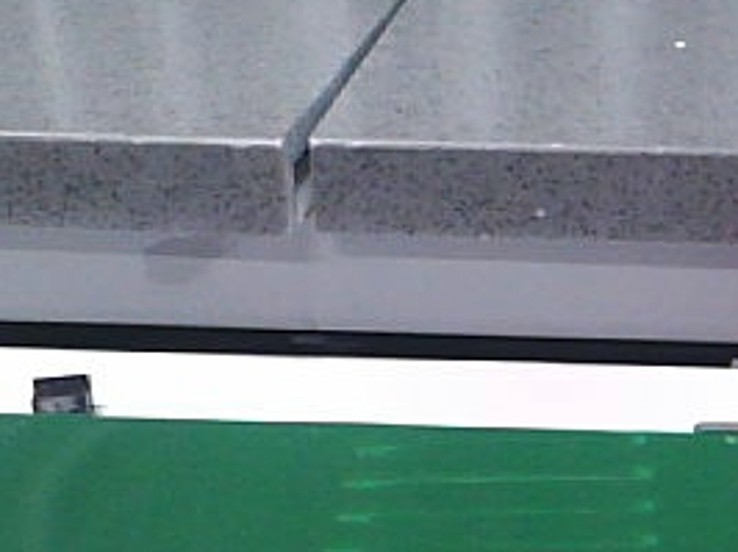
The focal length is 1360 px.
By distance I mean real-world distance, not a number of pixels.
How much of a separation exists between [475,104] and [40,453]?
0.262 meters

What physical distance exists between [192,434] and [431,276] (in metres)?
0.201

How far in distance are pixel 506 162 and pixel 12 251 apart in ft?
0.702

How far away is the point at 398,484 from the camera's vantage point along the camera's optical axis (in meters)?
0.351

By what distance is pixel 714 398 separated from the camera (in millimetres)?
524

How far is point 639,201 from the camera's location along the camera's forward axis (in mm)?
515

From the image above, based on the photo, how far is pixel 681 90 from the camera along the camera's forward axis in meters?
0.578

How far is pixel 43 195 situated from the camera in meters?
0.552

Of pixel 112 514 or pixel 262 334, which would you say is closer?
pixel 112 514

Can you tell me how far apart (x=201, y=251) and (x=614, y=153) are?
17.8 centimetres

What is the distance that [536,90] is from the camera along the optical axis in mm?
586

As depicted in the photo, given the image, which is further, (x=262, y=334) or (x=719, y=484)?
(x=262, y=334)

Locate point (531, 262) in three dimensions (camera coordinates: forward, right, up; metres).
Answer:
(0.550, 0.066, 0.006)

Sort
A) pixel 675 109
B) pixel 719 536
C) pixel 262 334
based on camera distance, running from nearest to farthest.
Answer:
1. pixel 719 536
2. pixel 675 109
3. pixel 262 334

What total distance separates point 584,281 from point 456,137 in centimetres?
8.0

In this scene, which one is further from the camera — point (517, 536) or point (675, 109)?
point (675, 109)

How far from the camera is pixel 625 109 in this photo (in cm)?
55.6

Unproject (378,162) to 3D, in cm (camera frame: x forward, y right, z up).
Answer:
(52.9, 0.4, 4.3)

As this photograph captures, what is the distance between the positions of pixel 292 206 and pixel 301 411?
0.262 ft

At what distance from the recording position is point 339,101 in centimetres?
57.9

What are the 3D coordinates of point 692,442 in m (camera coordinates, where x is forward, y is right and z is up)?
(0.362, 0.087, -0.045)

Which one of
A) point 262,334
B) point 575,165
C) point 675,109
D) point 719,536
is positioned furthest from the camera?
point 262,334

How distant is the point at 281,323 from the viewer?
0.588 meters
